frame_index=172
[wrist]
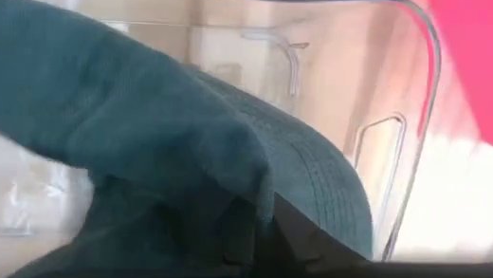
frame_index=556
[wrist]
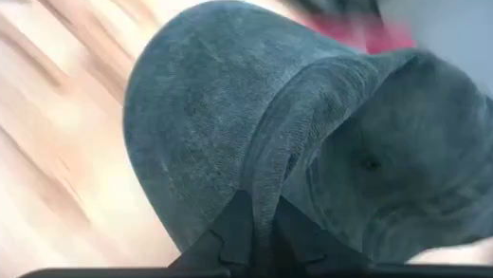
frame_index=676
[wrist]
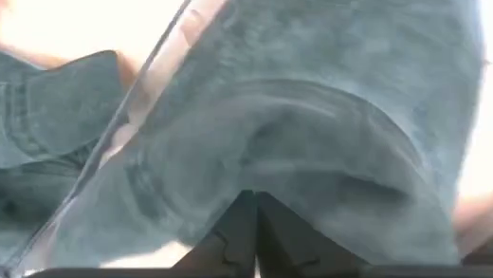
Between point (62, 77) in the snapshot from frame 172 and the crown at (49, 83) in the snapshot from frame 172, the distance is 0.9 cm.
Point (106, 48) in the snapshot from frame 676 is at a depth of 19.9 cm.
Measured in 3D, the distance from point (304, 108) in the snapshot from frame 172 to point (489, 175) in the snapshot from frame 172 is 20.4 cm.
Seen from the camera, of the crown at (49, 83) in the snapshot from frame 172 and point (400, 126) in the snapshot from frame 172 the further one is point (400, 126) in the snapshot from frame 172.
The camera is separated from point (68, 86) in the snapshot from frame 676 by 19.6 cm.
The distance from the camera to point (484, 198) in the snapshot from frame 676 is 24.0 cm.
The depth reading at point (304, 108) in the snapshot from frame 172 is 23.8 cm.
